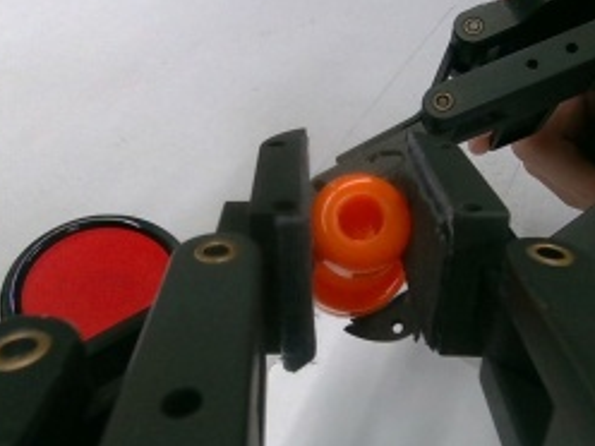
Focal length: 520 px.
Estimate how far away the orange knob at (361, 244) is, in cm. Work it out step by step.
Physical span ≈ 2.8 cm
Edges: (361, 173), (361, 315)
Apparent span = 315 - 173 = 142 px
Distance from the camera = focal length · physical span / apparent span = 520 · 2.8 / 142 = 10.3 cm
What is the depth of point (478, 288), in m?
0.085
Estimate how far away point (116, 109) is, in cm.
26.5
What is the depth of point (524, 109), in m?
0.131
